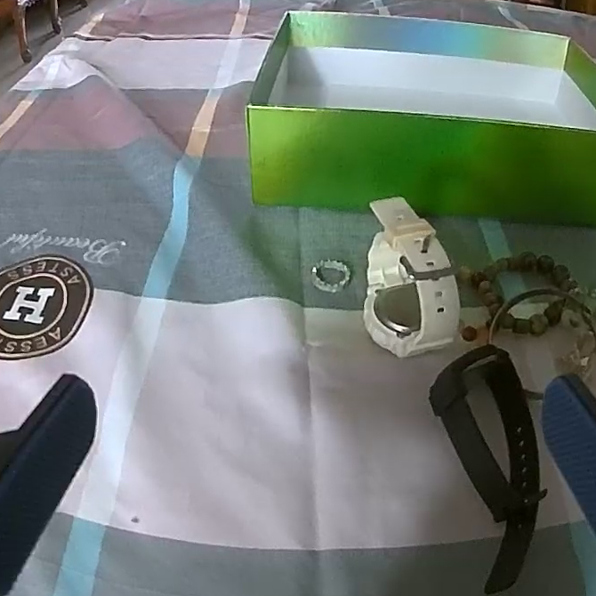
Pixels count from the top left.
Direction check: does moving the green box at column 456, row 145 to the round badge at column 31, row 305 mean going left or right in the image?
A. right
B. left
B.
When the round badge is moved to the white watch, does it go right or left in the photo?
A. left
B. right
B.
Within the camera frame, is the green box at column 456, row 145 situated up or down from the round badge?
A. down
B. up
B.
